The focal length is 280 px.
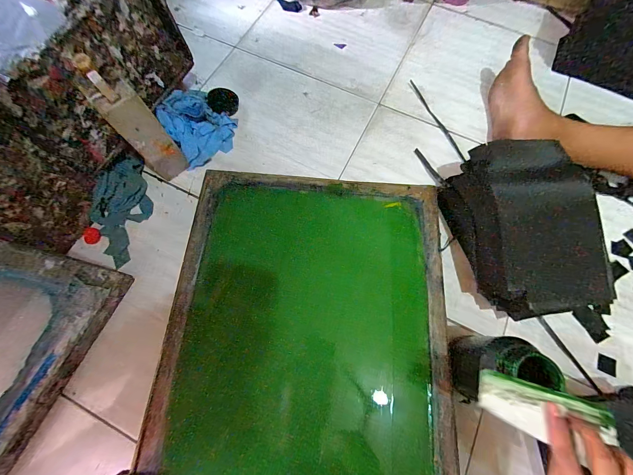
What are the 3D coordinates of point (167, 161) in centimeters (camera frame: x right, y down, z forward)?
(-29.1, -14.9, 54.9)

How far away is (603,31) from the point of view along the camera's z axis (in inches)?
28.64

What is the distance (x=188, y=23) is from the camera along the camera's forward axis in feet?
2.427

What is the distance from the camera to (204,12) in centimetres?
76.6

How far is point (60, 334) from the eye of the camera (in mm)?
453

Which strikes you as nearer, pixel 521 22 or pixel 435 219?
pixel 435 219

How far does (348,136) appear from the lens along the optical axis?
2.089 feet

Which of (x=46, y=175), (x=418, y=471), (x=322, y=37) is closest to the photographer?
(x=418, y=471)

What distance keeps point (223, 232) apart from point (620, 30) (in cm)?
108.2

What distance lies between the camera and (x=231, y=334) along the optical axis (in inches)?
18.58

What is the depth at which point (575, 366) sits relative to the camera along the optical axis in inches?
18.92

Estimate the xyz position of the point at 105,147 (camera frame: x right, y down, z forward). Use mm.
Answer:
(-410, -175, 546)

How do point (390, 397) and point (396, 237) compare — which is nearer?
point (390, 397)

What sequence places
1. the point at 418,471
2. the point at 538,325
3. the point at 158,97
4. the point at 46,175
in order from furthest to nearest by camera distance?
the point at 158,97, the point at 538,325, the point at 46,175, the point at 418,471

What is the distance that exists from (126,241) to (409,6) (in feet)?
3.065

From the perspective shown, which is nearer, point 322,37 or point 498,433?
point 498,433

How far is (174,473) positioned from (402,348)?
375mm

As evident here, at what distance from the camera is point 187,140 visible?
22.42 inches

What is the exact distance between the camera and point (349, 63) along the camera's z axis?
0.708 meters

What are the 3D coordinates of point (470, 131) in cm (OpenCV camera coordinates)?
(34.8, -24.0, 63.5)

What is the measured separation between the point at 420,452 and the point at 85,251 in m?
0.668

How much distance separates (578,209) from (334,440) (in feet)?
1.697

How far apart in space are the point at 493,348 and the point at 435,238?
0.202 m
